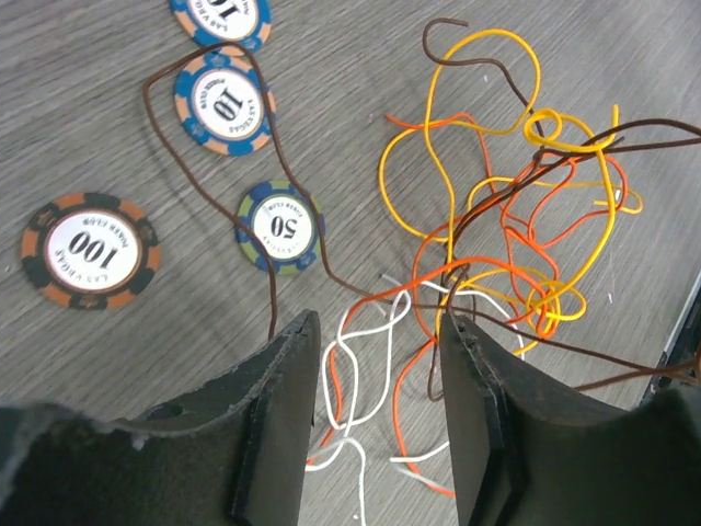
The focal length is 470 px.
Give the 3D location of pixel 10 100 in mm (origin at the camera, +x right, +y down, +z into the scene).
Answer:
(-107, -51, 159)

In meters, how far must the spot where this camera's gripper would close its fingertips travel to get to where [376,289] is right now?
0.08

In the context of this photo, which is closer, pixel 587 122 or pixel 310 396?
pixel 310 396

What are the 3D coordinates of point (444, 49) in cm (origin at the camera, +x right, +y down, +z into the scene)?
(5.3, -12.0, 26.2)

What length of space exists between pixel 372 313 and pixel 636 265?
0.884 ft

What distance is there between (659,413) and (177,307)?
0.17 metres

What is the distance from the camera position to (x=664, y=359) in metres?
0.39

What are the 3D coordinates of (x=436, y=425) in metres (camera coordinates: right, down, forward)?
(0.046, 0.087, 0.249)

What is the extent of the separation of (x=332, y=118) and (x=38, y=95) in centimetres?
11.1

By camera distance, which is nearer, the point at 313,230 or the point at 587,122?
the point at 313,230

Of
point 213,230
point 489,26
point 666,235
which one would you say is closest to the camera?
point 213,230

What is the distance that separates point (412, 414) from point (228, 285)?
116mm

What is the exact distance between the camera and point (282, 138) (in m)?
0.21

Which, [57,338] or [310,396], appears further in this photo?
[57,338]

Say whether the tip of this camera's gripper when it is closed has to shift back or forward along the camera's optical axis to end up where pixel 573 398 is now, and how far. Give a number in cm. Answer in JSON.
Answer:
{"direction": "back", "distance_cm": 7.3}

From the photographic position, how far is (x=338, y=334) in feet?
0.72

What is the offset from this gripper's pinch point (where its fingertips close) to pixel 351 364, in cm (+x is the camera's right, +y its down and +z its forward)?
(-1.0, 2.9, 7.4)

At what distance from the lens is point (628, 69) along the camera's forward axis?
37.6cm

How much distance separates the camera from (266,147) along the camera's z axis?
0.20 m

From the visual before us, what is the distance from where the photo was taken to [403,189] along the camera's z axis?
0.795 ft

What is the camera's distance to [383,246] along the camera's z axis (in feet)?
0.77

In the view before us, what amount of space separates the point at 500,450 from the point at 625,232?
35.9 centimetres

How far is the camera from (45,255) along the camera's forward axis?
161 mm

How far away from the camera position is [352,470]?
22.1cm

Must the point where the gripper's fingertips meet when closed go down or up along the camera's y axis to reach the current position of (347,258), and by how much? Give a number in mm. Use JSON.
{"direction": "up", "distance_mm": 21}

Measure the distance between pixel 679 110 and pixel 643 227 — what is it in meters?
0.14

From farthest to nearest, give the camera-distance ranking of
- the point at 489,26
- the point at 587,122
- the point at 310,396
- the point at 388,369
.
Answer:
the point at 587,122 → the point at 489,26 → the point at 388,369 → the point at 310,396
